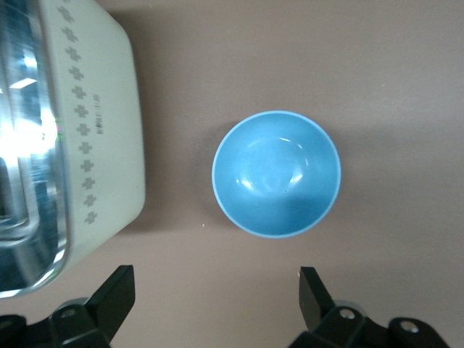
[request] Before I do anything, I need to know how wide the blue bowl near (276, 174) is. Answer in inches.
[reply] My estimate is 5.3 in.
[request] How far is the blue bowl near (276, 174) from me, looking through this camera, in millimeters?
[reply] That's 333 mm.
